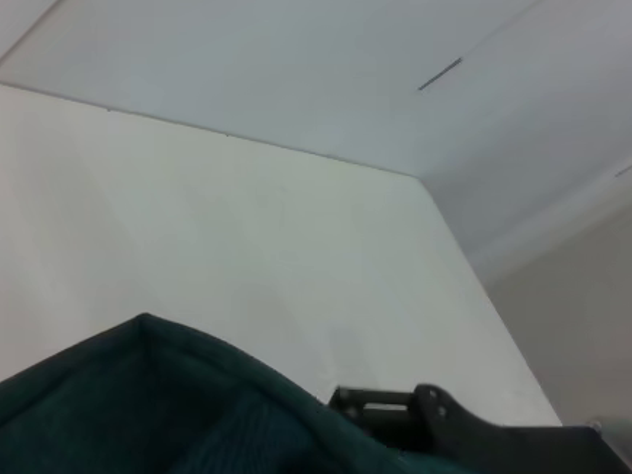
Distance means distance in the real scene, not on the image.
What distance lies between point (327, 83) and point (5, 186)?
282 mm

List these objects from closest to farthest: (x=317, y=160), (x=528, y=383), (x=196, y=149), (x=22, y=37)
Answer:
(x=22, y=37), (x=196, y=149), (x=317, y=160), (x=528, y=383)

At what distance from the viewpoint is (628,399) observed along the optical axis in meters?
1.537

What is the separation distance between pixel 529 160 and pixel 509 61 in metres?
0.325

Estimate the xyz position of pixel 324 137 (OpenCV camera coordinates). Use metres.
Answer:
(0.007, -0.084, 0.749)

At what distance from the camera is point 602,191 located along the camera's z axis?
1.358 m

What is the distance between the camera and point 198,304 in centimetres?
52.4

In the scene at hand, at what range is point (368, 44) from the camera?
0.622 meters

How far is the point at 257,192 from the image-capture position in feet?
2.155

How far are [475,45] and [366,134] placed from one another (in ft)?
0.417

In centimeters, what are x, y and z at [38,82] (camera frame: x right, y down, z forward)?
(-15.7, -8.8, 49.4)

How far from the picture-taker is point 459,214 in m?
1.162

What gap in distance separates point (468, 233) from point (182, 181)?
0.750m

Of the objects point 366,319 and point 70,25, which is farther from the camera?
point 366,319

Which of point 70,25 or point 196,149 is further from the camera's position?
point 196,149

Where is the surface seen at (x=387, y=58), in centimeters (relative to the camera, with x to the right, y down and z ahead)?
(5.2, -13.1, 65.7)

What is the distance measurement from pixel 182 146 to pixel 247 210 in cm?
6.7

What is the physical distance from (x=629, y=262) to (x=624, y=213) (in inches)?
3.27

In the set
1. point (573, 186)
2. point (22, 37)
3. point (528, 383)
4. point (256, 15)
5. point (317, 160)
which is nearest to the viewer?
point (22, 37)

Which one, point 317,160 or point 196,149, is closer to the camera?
point 196,149

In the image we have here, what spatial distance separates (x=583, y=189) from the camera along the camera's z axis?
130.3 centimetres

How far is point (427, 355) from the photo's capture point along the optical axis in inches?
29.50

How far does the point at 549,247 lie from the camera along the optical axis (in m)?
1.567
